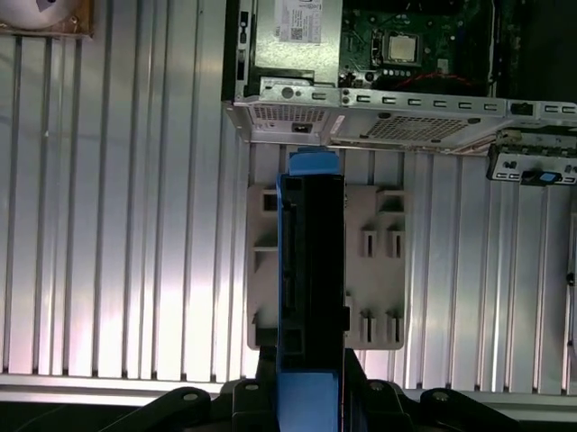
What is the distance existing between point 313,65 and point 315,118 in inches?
3.12

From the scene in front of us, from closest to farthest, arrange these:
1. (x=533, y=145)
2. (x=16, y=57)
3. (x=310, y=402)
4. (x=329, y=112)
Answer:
(x=310, y=402) → (x=329, y=112) → (x=533, y=145) → (x=16, y=57)

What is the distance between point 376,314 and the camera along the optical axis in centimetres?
47.2

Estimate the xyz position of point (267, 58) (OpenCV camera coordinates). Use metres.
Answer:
(-0.019, -0.143, 0.314)

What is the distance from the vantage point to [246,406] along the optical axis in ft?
0.31

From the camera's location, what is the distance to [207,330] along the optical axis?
1.563 ft

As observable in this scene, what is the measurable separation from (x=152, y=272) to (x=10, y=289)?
0.19 metres

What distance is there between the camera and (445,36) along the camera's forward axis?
456 mm

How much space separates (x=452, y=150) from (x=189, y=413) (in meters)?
0.44

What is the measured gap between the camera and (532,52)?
17.06 inches

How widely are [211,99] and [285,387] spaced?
42.5cm

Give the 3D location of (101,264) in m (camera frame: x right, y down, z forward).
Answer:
(-0.251, 0.059, 0.474)

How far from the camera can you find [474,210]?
0.48 m

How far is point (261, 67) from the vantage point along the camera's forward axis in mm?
307

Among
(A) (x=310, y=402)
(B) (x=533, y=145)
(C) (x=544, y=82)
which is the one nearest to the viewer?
(A) (x=310, y=402)

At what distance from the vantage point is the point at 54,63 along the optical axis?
470 millimetres

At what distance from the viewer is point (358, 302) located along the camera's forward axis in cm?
47.1

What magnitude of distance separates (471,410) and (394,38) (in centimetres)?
46.4

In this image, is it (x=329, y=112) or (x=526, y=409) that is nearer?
(x=329, y=112)

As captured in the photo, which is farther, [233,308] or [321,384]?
[233,308]

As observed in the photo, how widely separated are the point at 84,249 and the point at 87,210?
0.175 ft

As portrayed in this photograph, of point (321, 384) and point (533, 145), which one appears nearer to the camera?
point (321, 384)

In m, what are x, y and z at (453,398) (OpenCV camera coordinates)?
(0.048, 0.052, 0.102)
